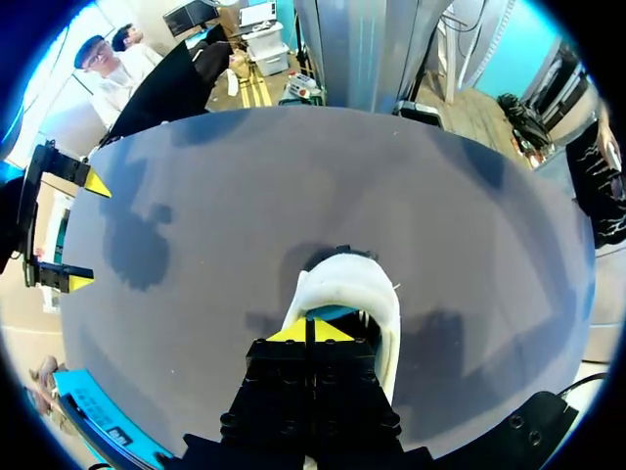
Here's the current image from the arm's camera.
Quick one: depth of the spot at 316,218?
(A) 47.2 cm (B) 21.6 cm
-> (B)
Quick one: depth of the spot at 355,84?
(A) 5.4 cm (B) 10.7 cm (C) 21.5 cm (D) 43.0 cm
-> (D)
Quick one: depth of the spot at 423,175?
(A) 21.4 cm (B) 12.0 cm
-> (A)
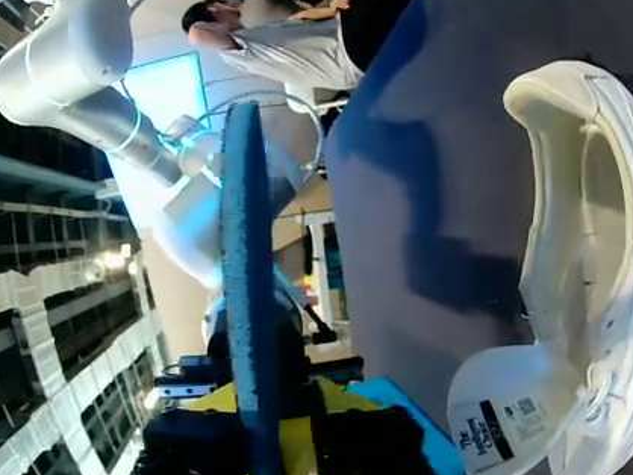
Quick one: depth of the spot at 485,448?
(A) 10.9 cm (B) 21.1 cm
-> (A)
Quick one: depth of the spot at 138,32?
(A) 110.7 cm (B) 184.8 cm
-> (B)
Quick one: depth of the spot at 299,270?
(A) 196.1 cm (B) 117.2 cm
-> (A)
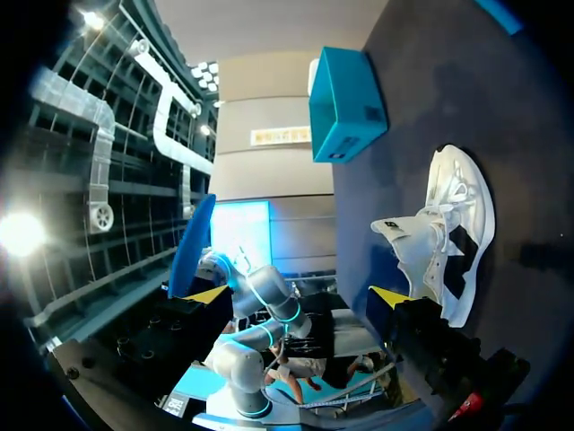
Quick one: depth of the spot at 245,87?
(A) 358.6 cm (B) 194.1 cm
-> (B)
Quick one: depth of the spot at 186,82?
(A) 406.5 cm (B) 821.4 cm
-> (A)
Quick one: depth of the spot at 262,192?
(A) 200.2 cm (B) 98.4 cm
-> (A)
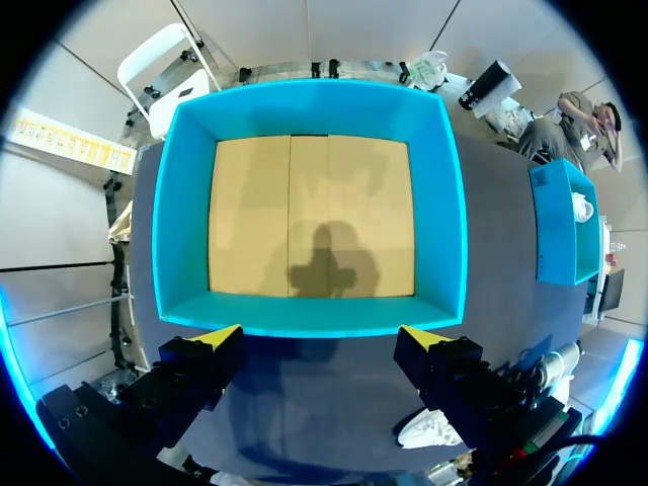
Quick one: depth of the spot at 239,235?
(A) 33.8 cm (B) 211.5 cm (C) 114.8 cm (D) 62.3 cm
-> (A)
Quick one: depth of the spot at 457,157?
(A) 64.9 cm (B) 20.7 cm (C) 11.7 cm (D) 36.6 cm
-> (B)
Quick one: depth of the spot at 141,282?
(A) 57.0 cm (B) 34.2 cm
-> (B)
